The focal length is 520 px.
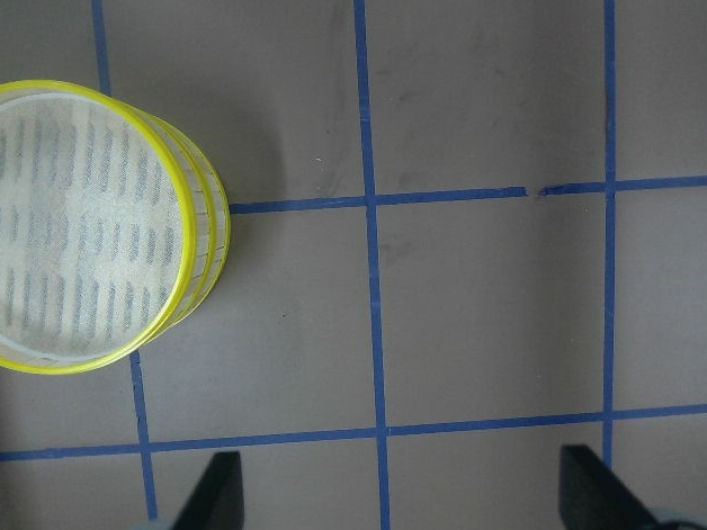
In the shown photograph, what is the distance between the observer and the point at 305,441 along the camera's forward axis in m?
0.539

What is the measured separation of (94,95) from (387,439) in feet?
1.345

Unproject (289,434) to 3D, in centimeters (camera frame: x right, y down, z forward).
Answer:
(-6.5, 17.5, 53.8)

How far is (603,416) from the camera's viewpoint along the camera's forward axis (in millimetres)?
538

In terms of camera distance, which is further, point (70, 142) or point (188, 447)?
point (188, 447)

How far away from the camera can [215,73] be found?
1.601ft

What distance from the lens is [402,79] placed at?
1.607 feet

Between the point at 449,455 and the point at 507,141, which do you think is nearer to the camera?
the point at 507,141

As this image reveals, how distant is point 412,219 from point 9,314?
1.178 feet

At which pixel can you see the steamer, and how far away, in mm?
[97,222], 420 mm

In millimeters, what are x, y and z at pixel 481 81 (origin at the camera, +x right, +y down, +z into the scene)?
(121, -174, 491)

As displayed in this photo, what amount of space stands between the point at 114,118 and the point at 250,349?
0.245m

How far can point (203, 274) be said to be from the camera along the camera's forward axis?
43.5 cm

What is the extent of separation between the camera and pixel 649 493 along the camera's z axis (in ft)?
1.808

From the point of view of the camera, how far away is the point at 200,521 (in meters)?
0.111

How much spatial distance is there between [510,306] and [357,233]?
6.73 inches

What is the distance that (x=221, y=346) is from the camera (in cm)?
52.4

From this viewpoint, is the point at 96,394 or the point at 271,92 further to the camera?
the point at 96,394
